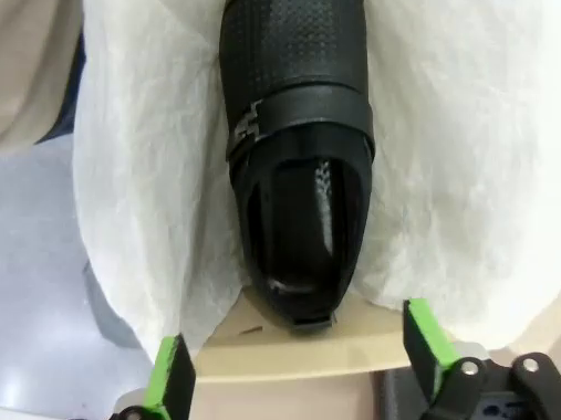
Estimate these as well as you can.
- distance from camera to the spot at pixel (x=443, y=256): 231 millimeters
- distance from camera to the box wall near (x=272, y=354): 230 millimeters
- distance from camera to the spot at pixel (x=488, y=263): 203 millimeters
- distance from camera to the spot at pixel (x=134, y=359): 1465 millimeters
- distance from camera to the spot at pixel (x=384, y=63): 245 millimeters
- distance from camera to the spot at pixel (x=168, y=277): 201 millimeters
